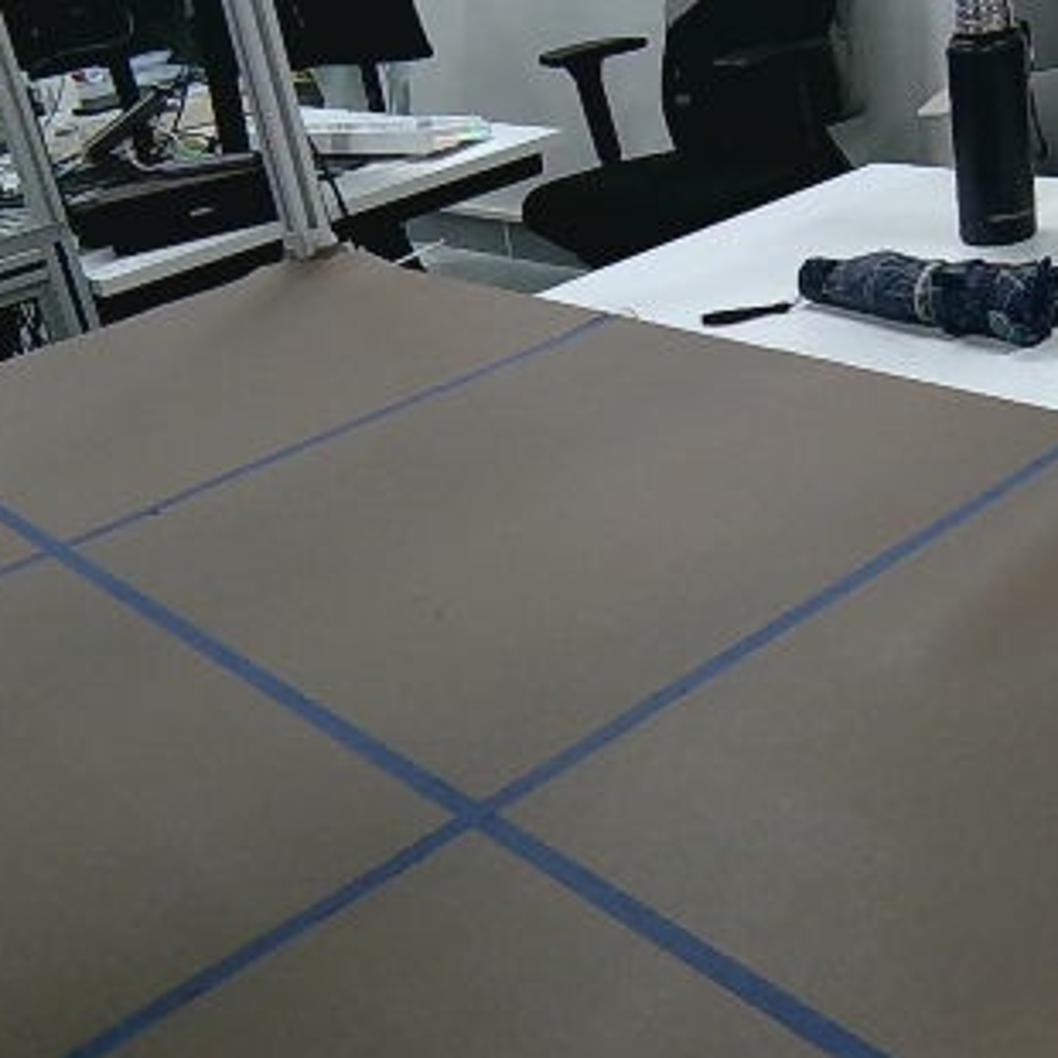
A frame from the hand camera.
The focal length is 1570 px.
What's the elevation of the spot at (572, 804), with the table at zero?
0 mm.
